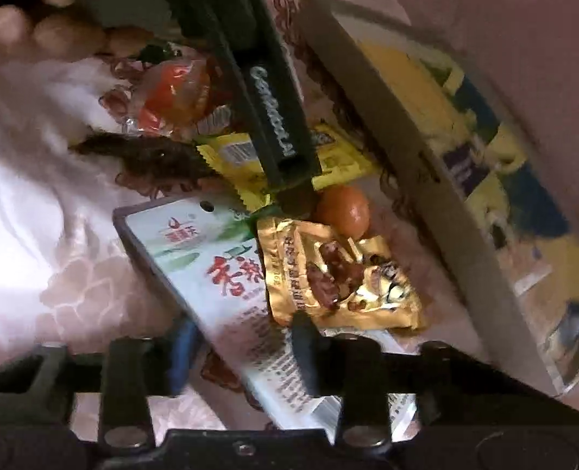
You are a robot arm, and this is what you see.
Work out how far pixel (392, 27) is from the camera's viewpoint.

391 mm.

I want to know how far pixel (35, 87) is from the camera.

175 mm.

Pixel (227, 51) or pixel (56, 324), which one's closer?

Pixel (227, 51).

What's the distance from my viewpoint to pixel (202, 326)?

153 mm.

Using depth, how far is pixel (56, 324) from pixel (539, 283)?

313 mm.

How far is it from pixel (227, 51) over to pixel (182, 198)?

99 mm.

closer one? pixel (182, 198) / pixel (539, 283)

Pixel (182, 198).

